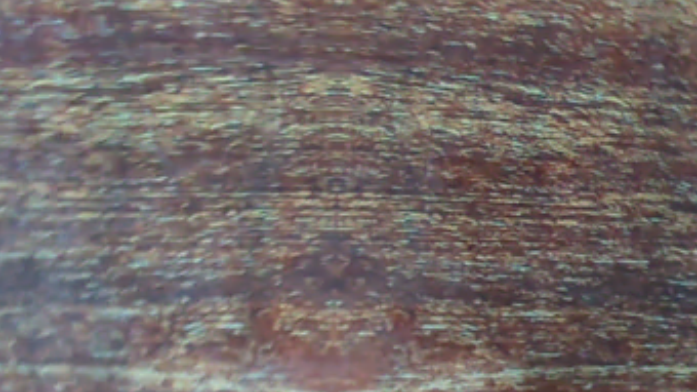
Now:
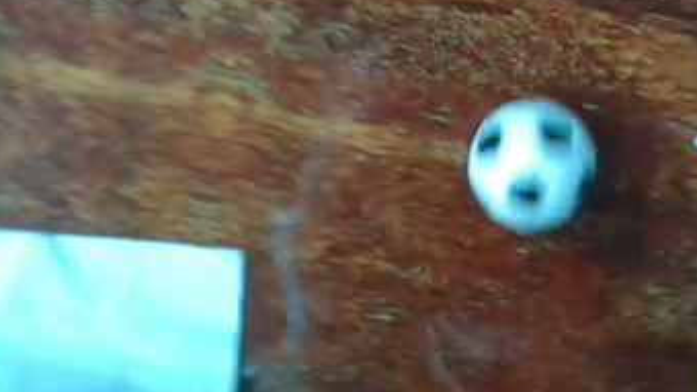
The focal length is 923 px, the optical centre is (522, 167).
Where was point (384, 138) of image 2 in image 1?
out of view
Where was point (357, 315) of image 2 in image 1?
out of view
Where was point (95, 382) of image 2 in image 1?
out of view
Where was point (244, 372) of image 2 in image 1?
out of view
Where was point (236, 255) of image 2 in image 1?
out of view
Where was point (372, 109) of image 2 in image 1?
out of view
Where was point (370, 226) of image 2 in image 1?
out of view
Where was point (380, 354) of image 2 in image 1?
out of view
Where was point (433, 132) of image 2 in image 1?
out of view
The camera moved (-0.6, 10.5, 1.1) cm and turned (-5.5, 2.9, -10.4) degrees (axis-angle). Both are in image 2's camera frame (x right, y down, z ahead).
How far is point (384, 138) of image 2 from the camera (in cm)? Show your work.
In image 1: out of view, so can't triangulate
Estimated depth ≈ 27.0 cm
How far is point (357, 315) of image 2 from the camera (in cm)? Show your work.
In image 1: out of view, so can't triangulate
Estimated depth ≈ 27.5 cm
